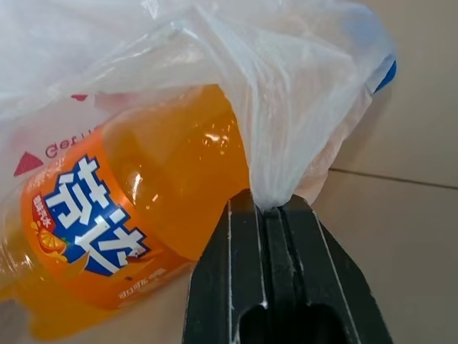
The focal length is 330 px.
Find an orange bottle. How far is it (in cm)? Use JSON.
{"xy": [121, 214], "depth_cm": 10.1}
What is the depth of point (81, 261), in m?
0.106
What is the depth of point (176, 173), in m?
0.100
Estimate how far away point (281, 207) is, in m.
0.078
